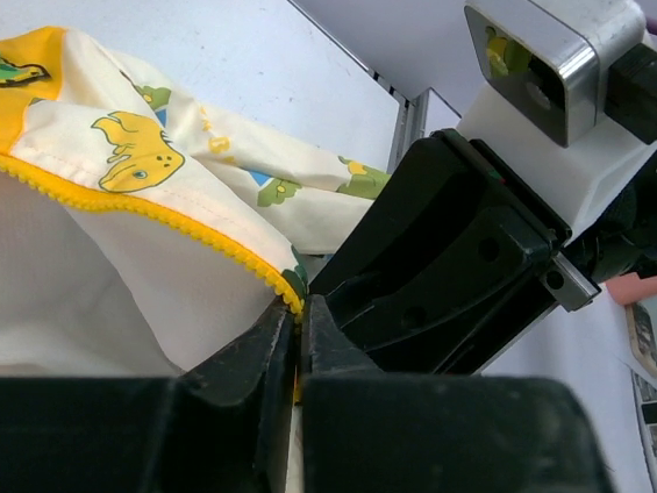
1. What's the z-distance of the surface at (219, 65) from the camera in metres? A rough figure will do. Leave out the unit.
0.41
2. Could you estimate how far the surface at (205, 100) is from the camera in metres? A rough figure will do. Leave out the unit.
0.38
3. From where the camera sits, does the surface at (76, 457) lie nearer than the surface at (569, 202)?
yes
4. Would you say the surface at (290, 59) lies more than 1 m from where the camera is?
no
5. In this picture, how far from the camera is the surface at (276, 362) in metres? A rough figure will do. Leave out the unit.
0.09
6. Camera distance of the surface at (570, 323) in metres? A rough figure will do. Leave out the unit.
0.66
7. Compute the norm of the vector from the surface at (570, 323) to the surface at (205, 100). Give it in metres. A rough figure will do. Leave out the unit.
0.58
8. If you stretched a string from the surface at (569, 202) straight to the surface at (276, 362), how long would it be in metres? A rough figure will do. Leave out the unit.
0.11
